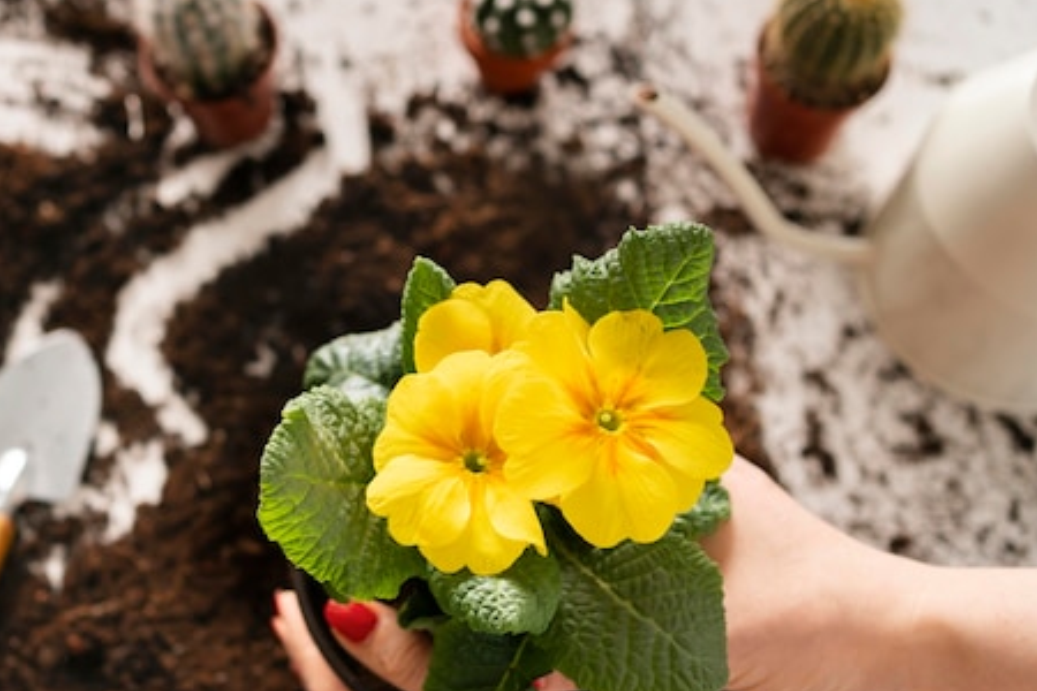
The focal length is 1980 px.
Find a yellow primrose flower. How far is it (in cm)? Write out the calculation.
Pixel: (611, 424)
Edges: (556, 312), (664, 530)
Size in the image = sqrt((664 - 556)^2 + (530 - 312)^2) = 243 px
Real size ≈ 6.5 cm
Distance from the camera = focal length * real size / size in the image = 1980 * 6.5 / 243 = 53.0 cm
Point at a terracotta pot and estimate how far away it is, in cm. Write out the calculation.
Pixel: (222, 109)
Edges: (144, 84), (275, 102)
Size in the image = sqrt((275 - 144)^2 + (102 - 84)^2) = 132 px
Real size ≈ 5.6 cm
Distance from the camera = focal length * real size / size in the image = 1980 * 5.6 / 132 = 84.0 cm
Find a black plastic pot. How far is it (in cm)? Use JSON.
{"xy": [358, 673], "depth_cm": 68.6}
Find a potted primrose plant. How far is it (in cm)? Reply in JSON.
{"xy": [521, 482], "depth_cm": 52.6}
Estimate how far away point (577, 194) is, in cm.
83.8
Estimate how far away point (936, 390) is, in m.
0.818
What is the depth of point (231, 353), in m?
0.815
